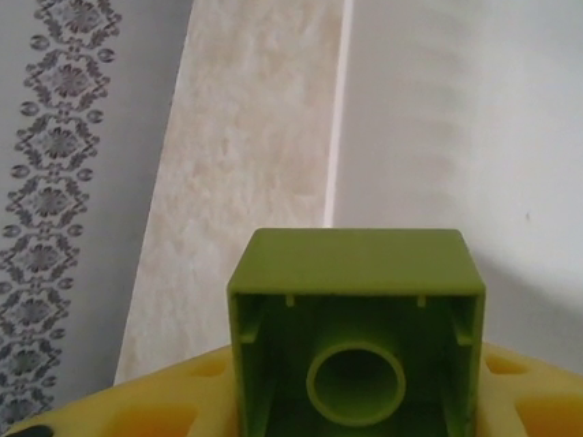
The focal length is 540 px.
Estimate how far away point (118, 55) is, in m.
0.508
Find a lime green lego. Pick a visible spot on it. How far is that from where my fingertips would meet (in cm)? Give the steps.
Where the fingertips would meet: pixel (353, 368), depth ≈ 9.3 cm
Lime green lego: pixel (357, 324), depth ≈ 7.6 cm
Forward = object depth - fingertip depth = 7.6 - 9.3 = -1.7 cm
Right of the fingertips ≈ 0.0 cm
Down from the fingertips ≈ -1.3 cm
Straight-line distance = √(forward² + right² + down²) = √((-1.7)² + 0.0² + (-1.3)²) = 2.1 cm
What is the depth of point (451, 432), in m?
0.076
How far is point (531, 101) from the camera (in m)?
0.214
